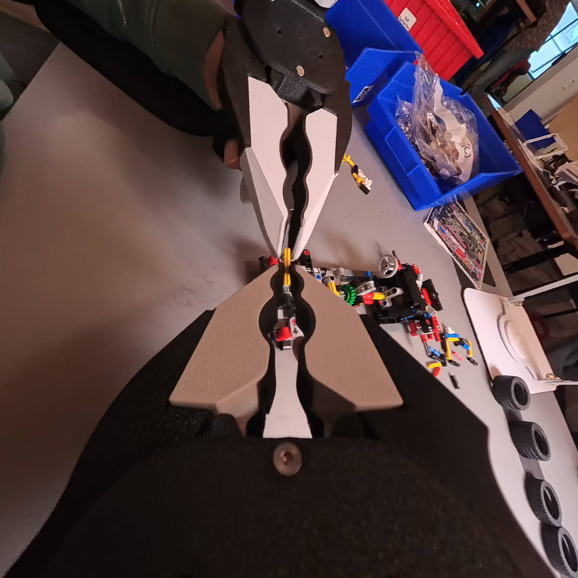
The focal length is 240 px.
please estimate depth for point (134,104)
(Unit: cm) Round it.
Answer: Approximately 23 cm.
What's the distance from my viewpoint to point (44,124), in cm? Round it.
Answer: I'd estimate 18 cm.
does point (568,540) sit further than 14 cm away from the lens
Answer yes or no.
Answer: Yes
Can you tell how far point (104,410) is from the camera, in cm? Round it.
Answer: Close to 14 cm.
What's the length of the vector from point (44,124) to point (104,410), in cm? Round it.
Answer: Close to 21 cm.
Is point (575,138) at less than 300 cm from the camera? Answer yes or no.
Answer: Yes
